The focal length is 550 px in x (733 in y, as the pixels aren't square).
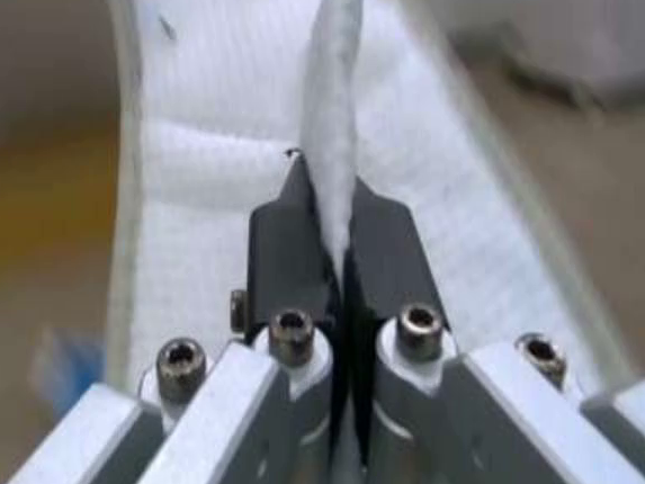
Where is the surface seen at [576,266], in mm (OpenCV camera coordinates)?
(389, 26, 888)

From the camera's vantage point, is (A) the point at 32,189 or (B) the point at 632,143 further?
(B) the point at 632,143

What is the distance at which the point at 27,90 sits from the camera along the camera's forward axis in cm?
119.7

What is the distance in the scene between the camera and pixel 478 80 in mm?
1668

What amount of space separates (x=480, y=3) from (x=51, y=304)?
1.47m

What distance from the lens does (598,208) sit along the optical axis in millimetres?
1037

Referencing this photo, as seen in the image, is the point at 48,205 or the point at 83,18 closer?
the point at 48,205

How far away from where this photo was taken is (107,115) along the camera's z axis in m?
1.30

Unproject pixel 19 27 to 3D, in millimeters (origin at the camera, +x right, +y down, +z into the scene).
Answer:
(-685, -362, 1151)

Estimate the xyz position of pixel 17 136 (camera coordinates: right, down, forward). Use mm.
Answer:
(-721, -185, 1216)

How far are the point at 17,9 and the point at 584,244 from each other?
1.19 m

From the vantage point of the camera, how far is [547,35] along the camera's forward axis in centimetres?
136.4

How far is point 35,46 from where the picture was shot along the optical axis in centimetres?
117.7

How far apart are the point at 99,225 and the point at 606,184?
0.96 metres

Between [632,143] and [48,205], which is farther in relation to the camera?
[632,143]

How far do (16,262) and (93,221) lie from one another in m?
0.13

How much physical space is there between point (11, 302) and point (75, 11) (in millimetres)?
613

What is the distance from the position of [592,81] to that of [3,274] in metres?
1.25

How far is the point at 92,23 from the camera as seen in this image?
122.3 centimetres

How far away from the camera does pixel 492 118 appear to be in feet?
4.64

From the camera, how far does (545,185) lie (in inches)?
43.71
